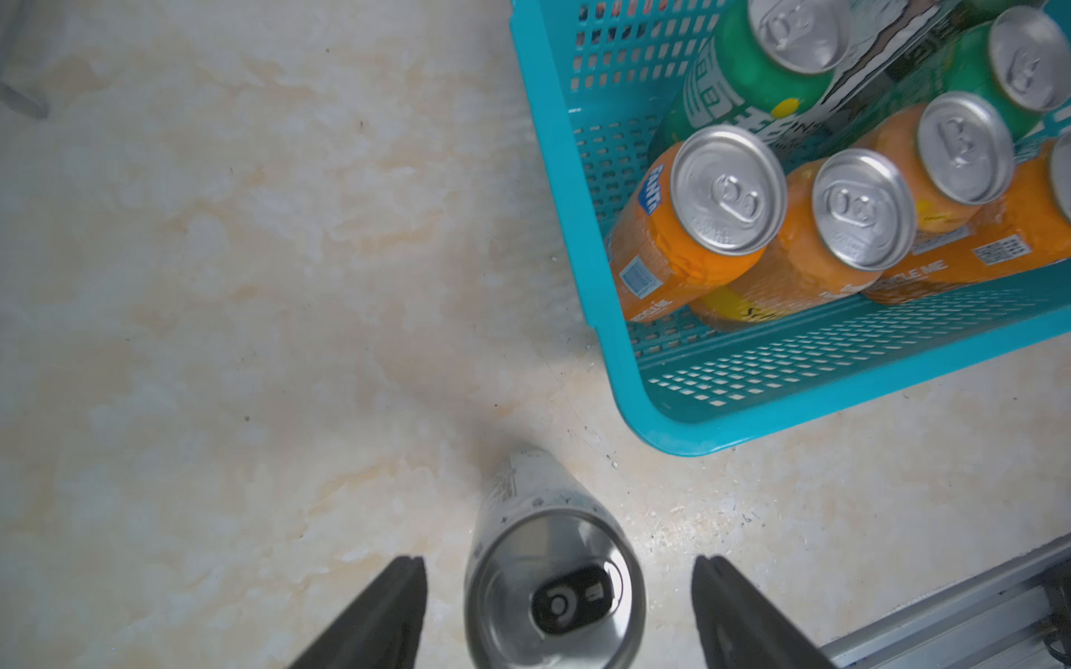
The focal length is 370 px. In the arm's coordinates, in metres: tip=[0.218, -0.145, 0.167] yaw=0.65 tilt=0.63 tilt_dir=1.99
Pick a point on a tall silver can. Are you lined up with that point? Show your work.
Tall silver can: pixel (553, 596)
Going straight down, the gripper lands at: (538, 540)
Gap right in the picture ~ 0.004 m
Gap up in the picture ~ -0.014 m
Picture right, in the arm's axes = (cos(yaw), sin(yaw)) = (cos(0.65), sin(0.65)) = (0.796, 0.605)
Picture up, in the arm's axes = (-sin(yaw), cos(yaw)) = (-0.605, 0.796)
Move = gap right * picture right + gap up * picture up = 0.004 * (0.796, 0.605) + (-0.014) * (-0.605, 0.796) = (0.012, -0.009) m
New position = tip + move = (0.218, -0.145) + (0.012, -0.009) = (0.230, -0.154) m
Distance to move = sqrt(0.012**2 + (-0.009)**2) = 0.015 m
Lined up (within 0.02 m)? 0.015 < 0.02, so yes
